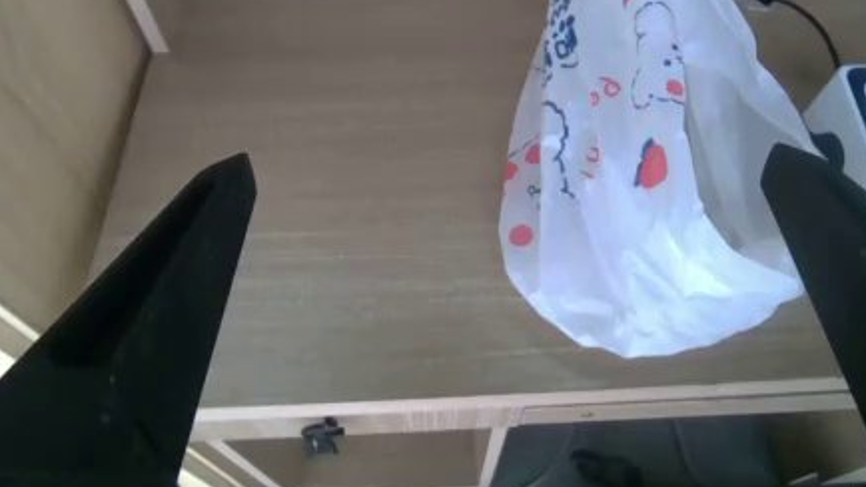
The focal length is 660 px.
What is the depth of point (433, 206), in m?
0.519
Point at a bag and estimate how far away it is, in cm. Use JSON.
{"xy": [645, 126], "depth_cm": 39.0}
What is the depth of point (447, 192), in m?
0.526
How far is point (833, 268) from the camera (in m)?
0.103
